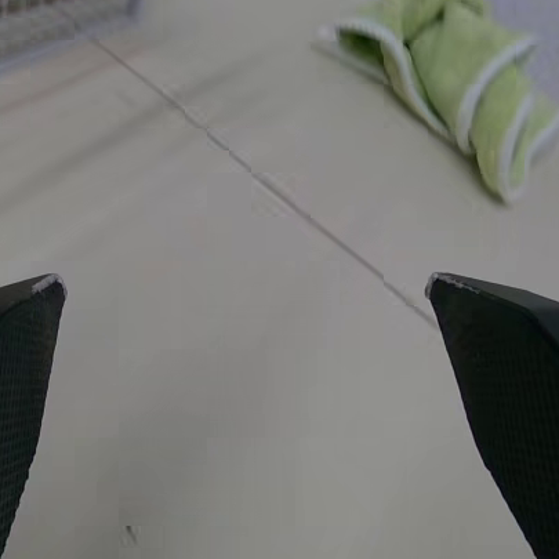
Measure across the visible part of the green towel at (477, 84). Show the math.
Physical size ≈ 16.7 cm
Edge pixels: (377, 1), (549, 144)
Apparent size = √((549 − 377)² + (144 − 1)²) = 224 px
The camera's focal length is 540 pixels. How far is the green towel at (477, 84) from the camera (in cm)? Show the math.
Distance = focal length × physical size / apparent size = 540 × 16.7 / 224 = 40.3 cm
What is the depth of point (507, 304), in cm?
7.7
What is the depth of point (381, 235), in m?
0.320
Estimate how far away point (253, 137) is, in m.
0.335
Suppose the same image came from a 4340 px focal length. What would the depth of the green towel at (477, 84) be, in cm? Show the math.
Distance = focal length × physical size / apparent size = 4340 × 16.7 / 224 = 323.6 cm
